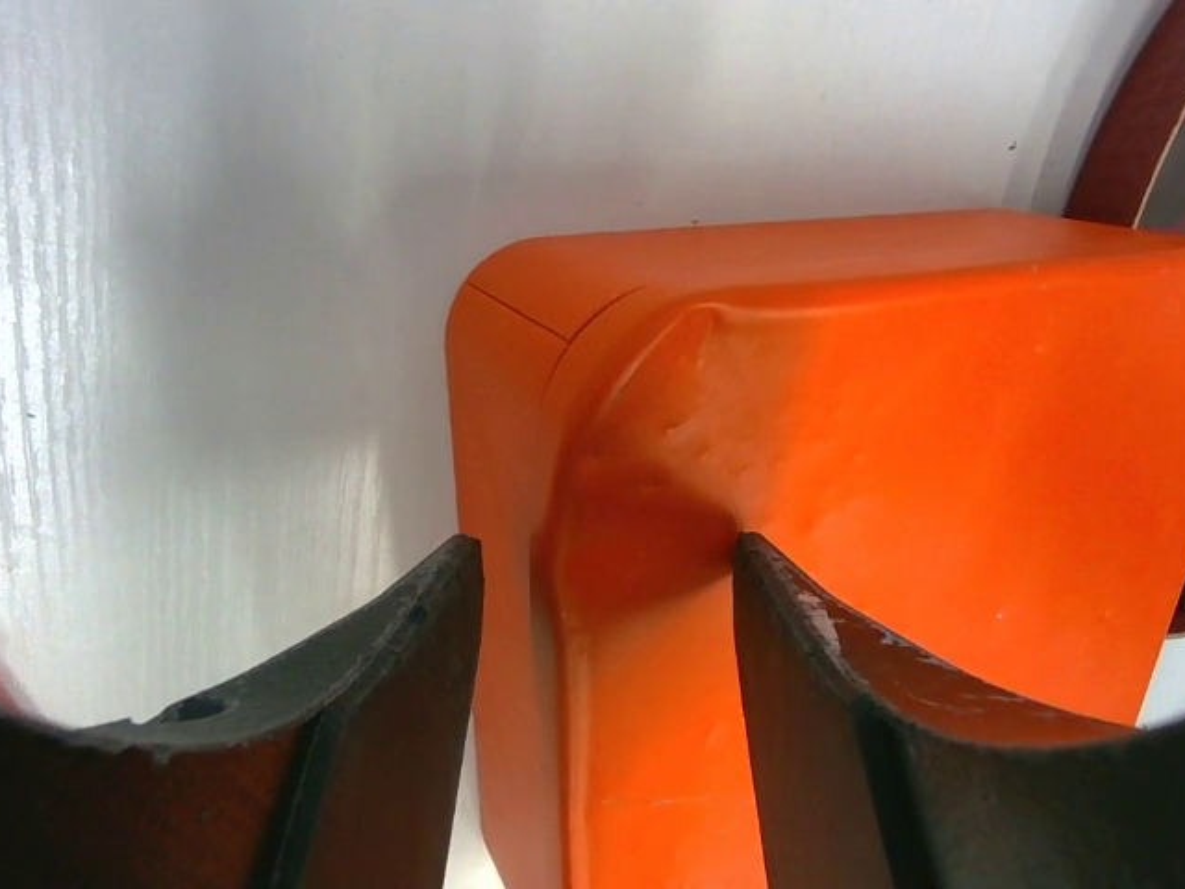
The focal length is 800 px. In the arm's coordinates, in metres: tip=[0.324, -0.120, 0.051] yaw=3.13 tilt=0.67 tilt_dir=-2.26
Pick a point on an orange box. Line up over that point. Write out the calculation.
Orange box: at (926, 393)
Spot straight below the gripper: (604, 547)
Gap right in the image ≈ 0.058 m
Gap up in the image ≈ 0.026 m
Image right, in the arm's axes = (cos(yaw), sin(yaw)) = (cos(3.13), sin(3.13)) = (-1.000, 0.012)
Image up, in the arm's axes = (-sin(yaw), cos(yaw)) = (-0.012, -1.000)
Move = gap right × image right + gap up × image up = 0.058 × (-1.000, 0.012) + 0.026 × (-0.012, -1.000) = (-0.058, -0.025) m
New position = tip + move = (0.324, -0.120) + (-0.058, -0.025) = (0.266, -0.145) m
Length of the move = √((-0.058)² + (-0.025)²) = 0.063 m
Lined up before the move (within 0.02 m)? 0.063 ≥ 0.02, so no
